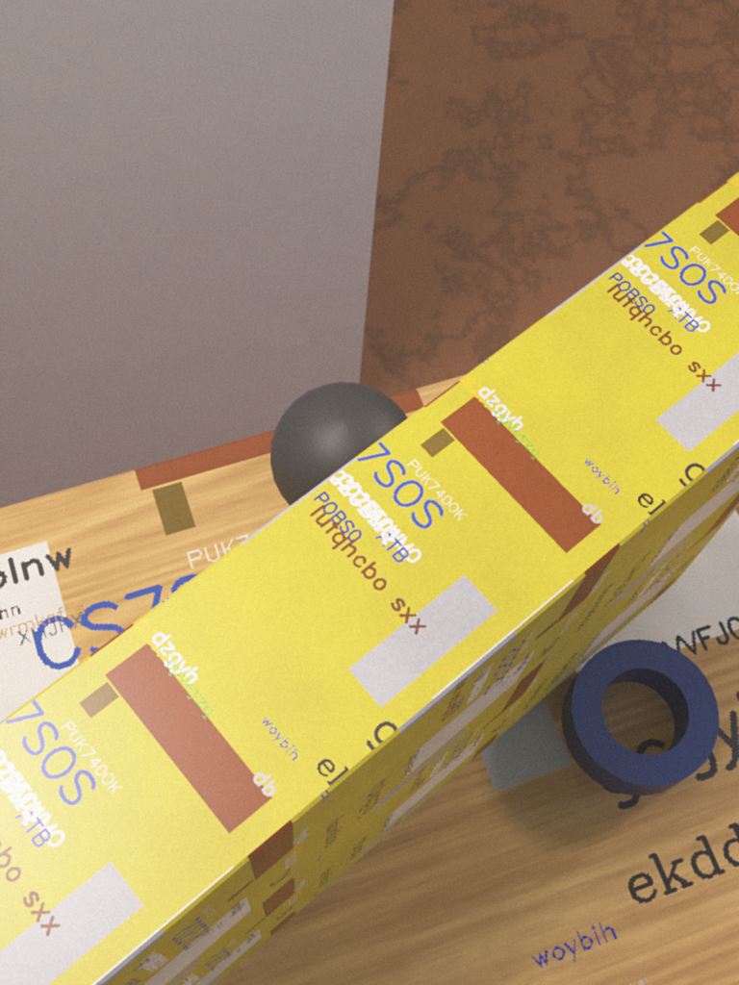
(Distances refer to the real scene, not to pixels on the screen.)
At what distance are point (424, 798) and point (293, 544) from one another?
0.644ft

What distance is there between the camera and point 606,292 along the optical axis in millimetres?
298

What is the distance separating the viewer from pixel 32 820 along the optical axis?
241 mm

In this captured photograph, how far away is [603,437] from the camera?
11.11 inches

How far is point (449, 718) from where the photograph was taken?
29.6 centimetres

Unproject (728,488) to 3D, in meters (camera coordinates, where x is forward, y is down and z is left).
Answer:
(0.343, -0.001, -0.101)

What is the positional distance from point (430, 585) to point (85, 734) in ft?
0.258

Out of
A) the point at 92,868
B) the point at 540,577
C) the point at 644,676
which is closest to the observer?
the point at 92,868

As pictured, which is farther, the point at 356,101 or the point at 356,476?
the point at 356,101

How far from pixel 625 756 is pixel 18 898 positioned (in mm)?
257

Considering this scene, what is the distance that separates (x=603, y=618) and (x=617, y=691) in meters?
0.095

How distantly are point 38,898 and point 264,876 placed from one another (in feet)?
0.195

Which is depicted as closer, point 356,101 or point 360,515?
point 360,515

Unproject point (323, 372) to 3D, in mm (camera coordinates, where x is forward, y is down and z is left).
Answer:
(1170, -115, 44)

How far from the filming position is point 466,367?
1.324 m

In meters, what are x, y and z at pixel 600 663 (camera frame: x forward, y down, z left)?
(0.450, 0.063, -0.085)

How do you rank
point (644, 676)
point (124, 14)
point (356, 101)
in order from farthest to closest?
point (356, 101)
point (124, 14)
point (644, 676)

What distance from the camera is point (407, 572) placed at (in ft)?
0.873

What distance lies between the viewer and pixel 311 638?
25.9 cm

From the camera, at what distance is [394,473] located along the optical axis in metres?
0.276

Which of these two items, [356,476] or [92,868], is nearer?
[92,868]

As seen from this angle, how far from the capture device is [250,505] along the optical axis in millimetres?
489

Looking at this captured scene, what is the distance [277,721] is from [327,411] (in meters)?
0.209
